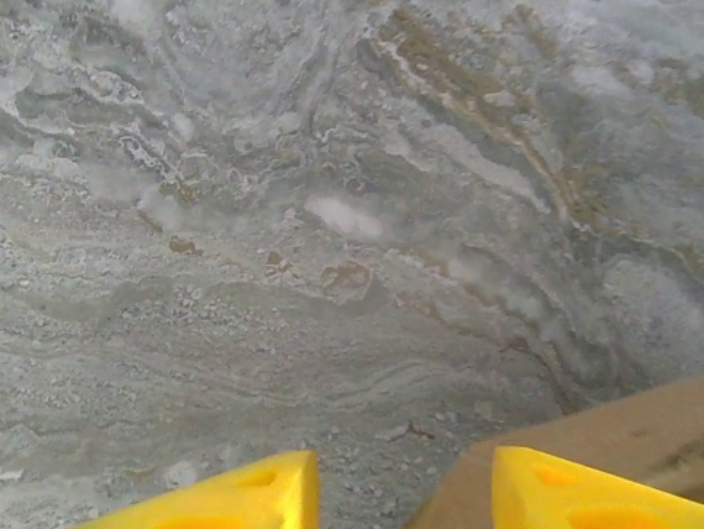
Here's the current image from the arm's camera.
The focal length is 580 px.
how far away is the spot at pixel x=190, y=104 from the camera in this shot
A. 0.220 meters
B. 0.149 meters
C. 0.326 meters
D. 0.482 meters
A. 0.220 meters
What's the z-distance of the spot at pixel x=6, y=119 from the camera?
A. 0.378 meters
B. 0.107 meters
C. 0.201 meters
C. 0.201 meters
Compare the depth of the spot at pixel x=649, y=236 and the spot at pixel x=570, y=518. Which is farther?
A. the spot at pixel x=649, y=236
B. the spot at pixel x=570, y=518
A. the spot at pixel x=649, y=236
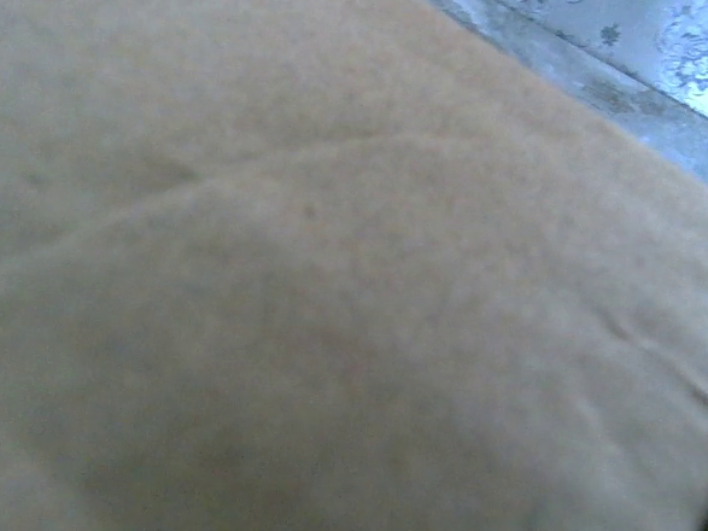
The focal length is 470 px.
how far away is the spot at pixel x=700, y=0 from the camera in this shot
A. 0.256 meters
B. 0.126 meters
C. 0.062 meters
A. 0.256 meters
What's the z-distance of the spot at pixel x=592, y=34 from the camera?
A. 0.301 meters
B. 0.477 meters
A. 0.301 meters
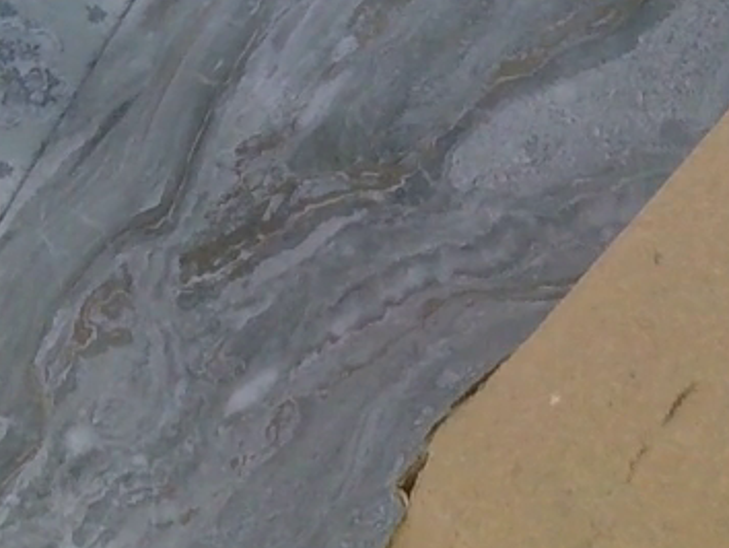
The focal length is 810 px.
how far away is the spot at pixel x=66, y=275 from the camera in this shot
A. 0.735 meters
B. 0.494 meters
B. 0.494 meters
What's the z-distance of the spot at pixel x=219, y=139 from the camera?
A. 4.338 meters
B. 2.064 meters
C. 0.982 meters
D. 0.467 meters
D. 0.467 meters
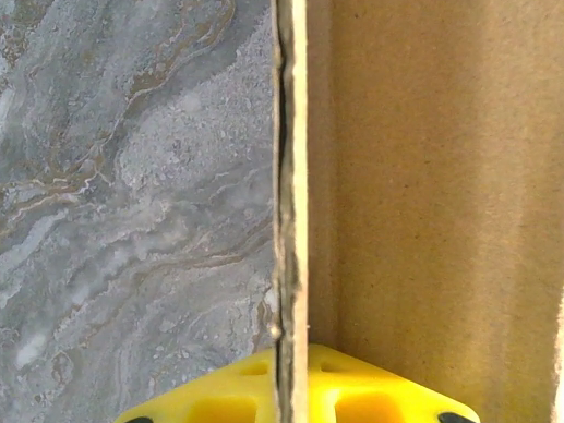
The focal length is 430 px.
how far away is the spot at pixel x=440, y=217 from the camera in this shot
A. 0.019 meters
B. 0.071 meters
C. 0.137 meters
D. 0.037 meters
B. 0.071 meters
What's the z-distance of the spot at pixel x=432, y=237 from the camera?
A. 0.295 meters
B. 0.146 meters
C. 0.035 meters
D. 0.072 meters
D. 0.072 meters
